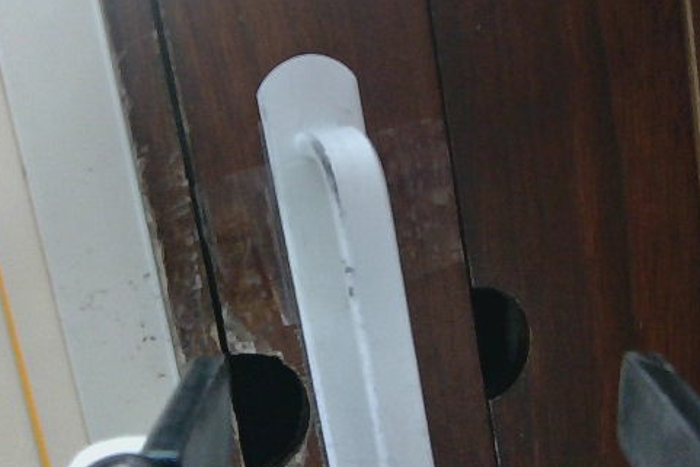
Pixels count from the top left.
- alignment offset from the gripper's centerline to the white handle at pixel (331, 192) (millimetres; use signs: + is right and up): -23, 36
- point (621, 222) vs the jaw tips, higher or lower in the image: higher
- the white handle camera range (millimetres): 171
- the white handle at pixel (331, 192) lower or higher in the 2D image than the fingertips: higher
